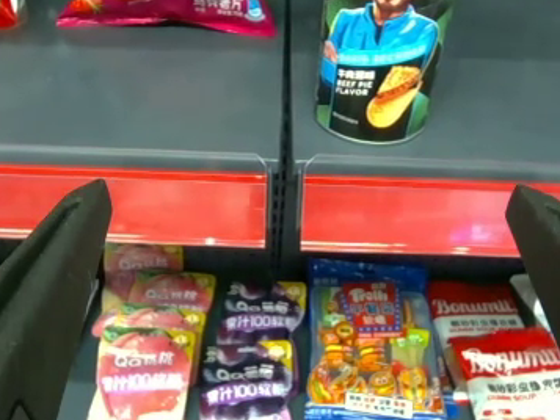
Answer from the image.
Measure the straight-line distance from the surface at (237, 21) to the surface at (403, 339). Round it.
Approx. 43cm
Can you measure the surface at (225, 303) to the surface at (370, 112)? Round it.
Approx. 46cm
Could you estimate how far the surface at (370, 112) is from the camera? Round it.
Approx. 27cm
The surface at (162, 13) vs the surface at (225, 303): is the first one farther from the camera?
No
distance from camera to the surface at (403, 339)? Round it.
Approx. 63cm
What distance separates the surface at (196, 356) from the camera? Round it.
Approx. 62cm
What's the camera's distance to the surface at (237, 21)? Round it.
Approx. 39cm
